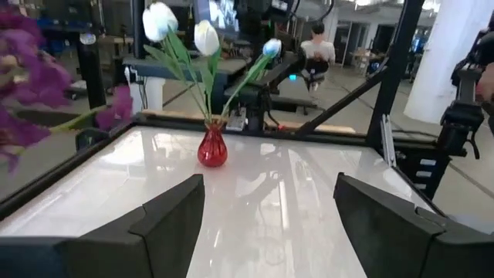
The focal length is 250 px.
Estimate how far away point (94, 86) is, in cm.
218.8
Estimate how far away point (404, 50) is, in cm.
63.2
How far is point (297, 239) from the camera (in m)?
0.384
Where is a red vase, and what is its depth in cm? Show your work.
Pixel: (212, 148)
Edge pixels: (212, 123), (212, 167)
Size in pixels = 167 − 123 = 44 px
Real size ≈ 9.6 cm
Depth = focal length × real size / size in pixels = 250 × 9.6 / 44 = 54.5 cm
